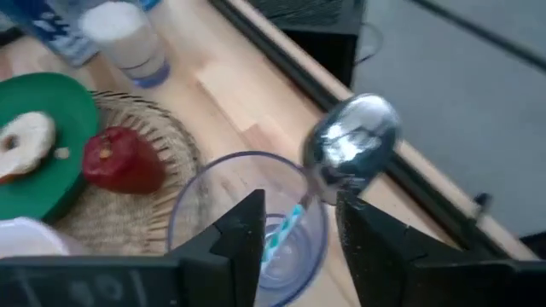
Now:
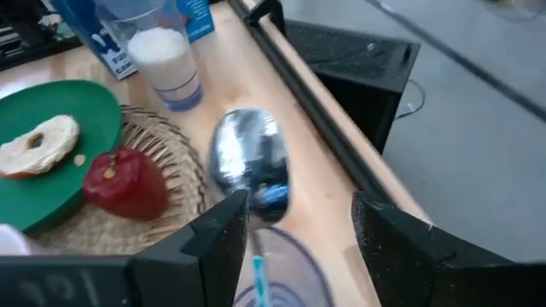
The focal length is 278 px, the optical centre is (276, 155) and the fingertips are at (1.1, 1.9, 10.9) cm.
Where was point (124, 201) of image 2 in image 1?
[126, 177]
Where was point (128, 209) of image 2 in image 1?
[131, 184]
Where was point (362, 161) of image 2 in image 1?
[338, 100]
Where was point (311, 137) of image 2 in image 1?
[285, 86]
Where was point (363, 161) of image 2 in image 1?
[339, 100]
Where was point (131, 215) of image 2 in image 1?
[135, 189]
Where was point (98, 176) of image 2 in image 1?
[94, 158]
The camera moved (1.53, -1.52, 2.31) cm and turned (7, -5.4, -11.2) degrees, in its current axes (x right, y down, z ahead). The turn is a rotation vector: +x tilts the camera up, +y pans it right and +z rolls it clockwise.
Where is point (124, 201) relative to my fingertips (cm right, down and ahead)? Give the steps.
Same point in image 1: (126, 177)
Lens distortion: small
With the camera's turn undone = (126, 177) rotated by (-7, 5.4, 11.2) degrees = (152, 183)
Disparity in x = 152 - 124 = 28 px
Pixels from centre = 152 - 276 = -124 px
Depth = (focal length * move right - pixels from centre * move ahead) / disparity = (278 * 1.53 - (-124) * 2.31) / 28 = (425.34 - (-286.44)) / 28 = 711.78 / 28 = 25.4 cm
Right of the camera = (x - centre x) * depth / focal length = (124 - 276) * 25.4 / 278 = -13.9 cm
Down from the camera = (y - centre y) * depth / focal length = (201 - 155) * 25.4 / 278 = 4.2 cm
From the fingertips = (right, down, depth) - fingertips = (-13.9, 4.2, 25.4) - (1.1, 1.9, 10.9) = (-15.0, 2.3, 14.5) cm
Between the fingers? no
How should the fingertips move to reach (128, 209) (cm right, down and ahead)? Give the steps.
Same point in image 1: (131, 184)
Lens distortion: small
With the camera's turn undone = (131, 184) rotated by (-7, 5.4, 11.2) degrees = (155, 191)
Disparity in x = 155 - 128 = 27 px
Pixels from centre = 155 - 276 = -121 px
Depth = (focal length * move right - pixels from centre * move ahead) / disparity = (278 * 1.53 - (-121) * 2.31) / 27 = (425.34 - (-279.51)) / 27 = 704.85 / 27 = 26.1 cm
Right of the camera ≈ -14.1 cm
Down from the camera ≈ 5.1 cm
From the fingertips = (right, down, depth) - fingertips = (-14.1, 5.1, 26.1) - (1.1, 1.9, 10.9) = (-15.2, 3.2, 15.2) cm
Between the fingers? no
